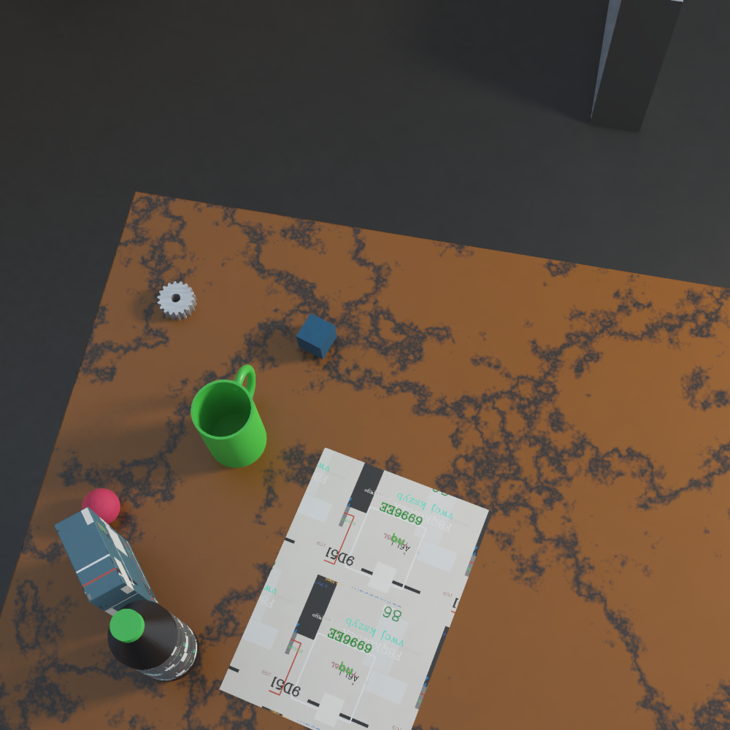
With the box near (103,562) set to zero depth, the mug near (228,417) sits at 0.23 m.
With the bottle near (152,641) set to zero depth, the surface at (282,545) sits at 0.19 m.
With the surface at (373,669) set to zero depth, the surface at (17,539) sits at 0.97 m.
With the surface at (341,318) set to zero depth, the surface at (666,102) sits at 1.12 m.
In the depth comparison of the surface at (258,645) and the surface at (30,275), the closer one is the surface at (258,645).
Measured point to point, the mug near (228,417) and the bottle near (152,641) are 0.33 m apart.
